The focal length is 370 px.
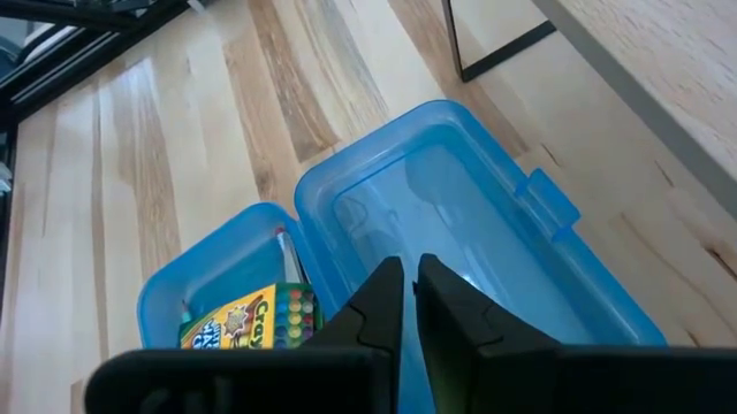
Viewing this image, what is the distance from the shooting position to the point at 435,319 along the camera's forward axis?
0.254 feet

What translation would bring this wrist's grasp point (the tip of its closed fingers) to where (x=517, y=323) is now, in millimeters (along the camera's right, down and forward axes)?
(16, 2, -43)

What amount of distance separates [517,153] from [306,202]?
14.9 centimetres

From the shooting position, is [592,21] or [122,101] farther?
[122,101]

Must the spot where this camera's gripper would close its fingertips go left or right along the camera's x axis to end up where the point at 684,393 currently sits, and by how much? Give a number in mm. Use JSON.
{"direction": "right", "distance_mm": 19}

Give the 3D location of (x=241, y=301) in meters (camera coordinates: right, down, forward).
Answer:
(-0.083, 0.059, 0.239)

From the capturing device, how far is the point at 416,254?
0.25 m

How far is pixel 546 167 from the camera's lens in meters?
0.24

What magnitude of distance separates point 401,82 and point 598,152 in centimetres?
15.4

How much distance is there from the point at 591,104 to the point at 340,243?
7.60 inches

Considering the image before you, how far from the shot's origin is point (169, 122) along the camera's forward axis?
0.39 m

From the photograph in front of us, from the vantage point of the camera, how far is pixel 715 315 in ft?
0.62

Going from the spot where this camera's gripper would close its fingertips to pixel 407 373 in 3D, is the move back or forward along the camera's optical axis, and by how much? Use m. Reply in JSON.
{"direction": "forward", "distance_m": 0.119}

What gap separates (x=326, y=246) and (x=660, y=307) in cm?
19.4

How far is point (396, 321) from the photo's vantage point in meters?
0.07

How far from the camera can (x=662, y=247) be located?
206 millimetres

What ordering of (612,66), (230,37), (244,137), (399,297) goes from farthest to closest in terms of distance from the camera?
(230,37), (244,137), (612,66), (399,297)

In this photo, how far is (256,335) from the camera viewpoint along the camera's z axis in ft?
0.71

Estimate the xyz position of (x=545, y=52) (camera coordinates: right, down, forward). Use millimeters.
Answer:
(126, -114, 270)

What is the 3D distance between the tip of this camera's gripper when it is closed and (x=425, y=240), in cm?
14.7

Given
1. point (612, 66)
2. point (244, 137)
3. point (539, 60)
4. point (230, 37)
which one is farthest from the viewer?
point (230, 37)

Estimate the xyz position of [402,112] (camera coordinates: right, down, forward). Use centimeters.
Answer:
(2.5, -7.7, 29.5)

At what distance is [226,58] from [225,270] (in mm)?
231

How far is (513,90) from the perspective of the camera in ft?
0.88

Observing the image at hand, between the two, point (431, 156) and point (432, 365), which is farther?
point (431, 156)

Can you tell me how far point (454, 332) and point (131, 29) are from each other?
0.54m

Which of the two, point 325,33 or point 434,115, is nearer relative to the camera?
point 434,115
